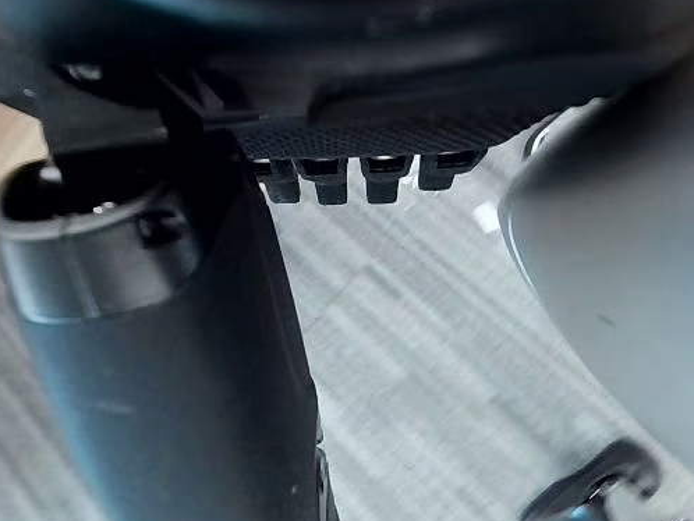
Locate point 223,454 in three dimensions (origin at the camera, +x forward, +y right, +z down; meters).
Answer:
(0.055, -0.016, 0.026)

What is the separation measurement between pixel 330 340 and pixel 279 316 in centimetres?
59.2

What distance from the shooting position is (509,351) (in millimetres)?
579

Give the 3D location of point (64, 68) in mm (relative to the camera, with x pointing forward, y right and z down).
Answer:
(42, -29, -19)

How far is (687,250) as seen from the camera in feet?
0.21

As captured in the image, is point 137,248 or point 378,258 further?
point 378,258

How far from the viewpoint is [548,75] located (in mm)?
54

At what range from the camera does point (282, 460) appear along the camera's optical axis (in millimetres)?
61

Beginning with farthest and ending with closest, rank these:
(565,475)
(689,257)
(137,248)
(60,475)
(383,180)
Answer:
(60,475)
(565,475)
(383,180)
(689,257)
(137,248)

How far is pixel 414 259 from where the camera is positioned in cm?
62.0

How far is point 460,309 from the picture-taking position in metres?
0.60

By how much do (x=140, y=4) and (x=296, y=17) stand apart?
15 mm

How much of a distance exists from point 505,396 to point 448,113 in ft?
1.93

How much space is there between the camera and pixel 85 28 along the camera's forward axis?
39 mm

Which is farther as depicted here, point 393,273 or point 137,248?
point 393,273

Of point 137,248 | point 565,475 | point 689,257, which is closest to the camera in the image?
point 137,248

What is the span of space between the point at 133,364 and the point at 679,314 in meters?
0.08

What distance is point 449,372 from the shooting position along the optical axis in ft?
1.95

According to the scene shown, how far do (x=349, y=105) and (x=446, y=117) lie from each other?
0.052 ft

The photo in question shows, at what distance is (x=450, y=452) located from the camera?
0.59m

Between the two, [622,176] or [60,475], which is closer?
[622,176]

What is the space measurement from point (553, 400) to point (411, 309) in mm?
217

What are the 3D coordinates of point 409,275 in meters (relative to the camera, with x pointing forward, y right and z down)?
(0.620, 0.091, 0.022)
